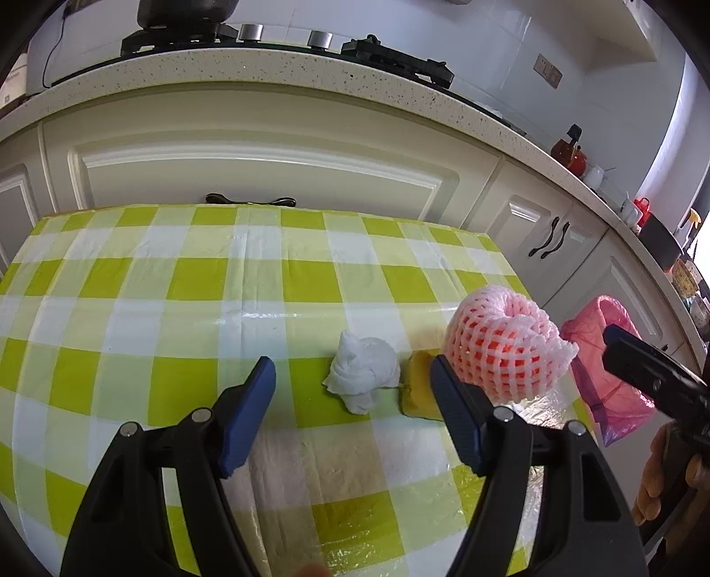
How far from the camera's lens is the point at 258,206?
1.081 ft

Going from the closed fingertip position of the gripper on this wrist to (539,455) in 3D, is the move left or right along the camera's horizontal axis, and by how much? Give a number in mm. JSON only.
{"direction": "right", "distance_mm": 59}

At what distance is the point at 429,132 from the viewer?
0.313 m

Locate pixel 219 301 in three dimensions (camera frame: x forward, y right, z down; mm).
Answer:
(223, -119, 8)

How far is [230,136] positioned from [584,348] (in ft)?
1.887

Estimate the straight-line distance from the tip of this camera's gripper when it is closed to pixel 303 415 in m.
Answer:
0.082

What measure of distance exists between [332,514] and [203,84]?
412mm

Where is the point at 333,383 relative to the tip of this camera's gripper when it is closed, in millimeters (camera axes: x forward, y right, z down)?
(48, -13, 27)

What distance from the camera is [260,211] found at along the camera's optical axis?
0.324m

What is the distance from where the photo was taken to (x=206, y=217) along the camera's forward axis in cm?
29.0

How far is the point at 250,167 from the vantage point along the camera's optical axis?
1.021 ft

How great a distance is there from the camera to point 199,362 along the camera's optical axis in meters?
0.182

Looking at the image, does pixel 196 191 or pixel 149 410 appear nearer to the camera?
pixel 149 410

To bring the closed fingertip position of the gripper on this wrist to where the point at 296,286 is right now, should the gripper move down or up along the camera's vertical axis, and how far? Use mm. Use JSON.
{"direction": "up", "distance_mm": 41}

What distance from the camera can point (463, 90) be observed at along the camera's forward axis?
71.8 cm

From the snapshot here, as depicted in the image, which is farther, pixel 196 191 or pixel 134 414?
pixel 196 191

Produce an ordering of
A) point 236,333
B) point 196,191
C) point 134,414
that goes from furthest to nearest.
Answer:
point 196,191, point 236,333, point 134,414

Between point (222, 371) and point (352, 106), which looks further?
point (352, 106)

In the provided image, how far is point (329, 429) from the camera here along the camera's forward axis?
17.9cm

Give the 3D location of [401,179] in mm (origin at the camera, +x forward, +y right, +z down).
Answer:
(374, 70, -166)

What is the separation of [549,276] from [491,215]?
42.9cm

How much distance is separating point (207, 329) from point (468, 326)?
197mm

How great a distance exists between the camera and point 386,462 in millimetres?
172

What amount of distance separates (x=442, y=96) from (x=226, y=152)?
0.903 feet

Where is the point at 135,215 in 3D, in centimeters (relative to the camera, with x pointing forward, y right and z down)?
(25.8, -27.9, -9.8)

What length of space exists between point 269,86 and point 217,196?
16.4 cm

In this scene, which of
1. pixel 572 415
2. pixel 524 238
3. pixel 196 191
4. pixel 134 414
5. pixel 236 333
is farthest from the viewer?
pixel 524 238
